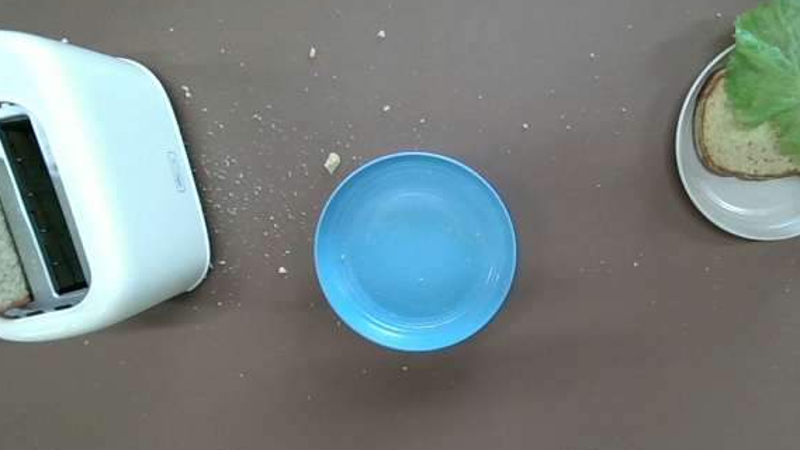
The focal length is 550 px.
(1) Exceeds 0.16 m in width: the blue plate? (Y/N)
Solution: Y
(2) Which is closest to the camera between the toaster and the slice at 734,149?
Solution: For the toaster versus the slice at 734,149, closer to the camera is the toaster.
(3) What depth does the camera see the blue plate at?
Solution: The distance between the lens and the blue plate is 0.555 m.
